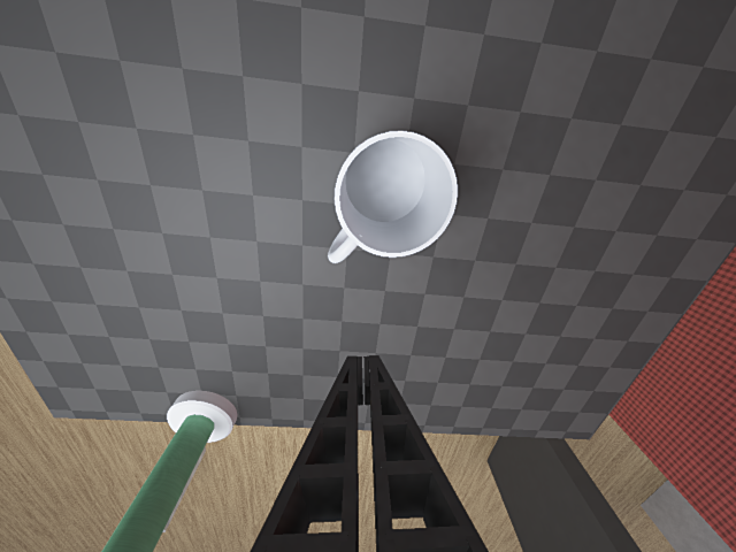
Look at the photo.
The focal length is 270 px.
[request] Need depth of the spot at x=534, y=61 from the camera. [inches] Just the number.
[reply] 9
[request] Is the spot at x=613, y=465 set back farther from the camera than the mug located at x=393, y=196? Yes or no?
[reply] yes
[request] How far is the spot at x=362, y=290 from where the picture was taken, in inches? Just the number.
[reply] 12
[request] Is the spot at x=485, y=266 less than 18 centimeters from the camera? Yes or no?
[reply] no
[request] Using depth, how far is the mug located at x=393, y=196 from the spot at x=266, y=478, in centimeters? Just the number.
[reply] 225
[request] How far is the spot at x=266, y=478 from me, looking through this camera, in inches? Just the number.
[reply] 72
